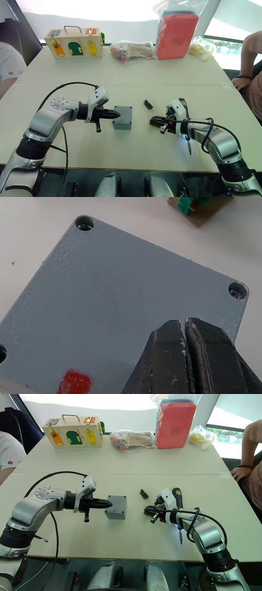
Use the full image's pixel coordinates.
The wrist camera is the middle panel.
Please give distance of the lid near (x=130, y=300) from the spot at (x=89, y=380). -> ~3.2 cm
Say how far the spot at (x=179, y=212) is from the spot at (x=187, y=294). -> Around 10.9 cm, point to point.
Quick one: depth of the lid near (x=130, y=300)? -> About 12.6 cm.
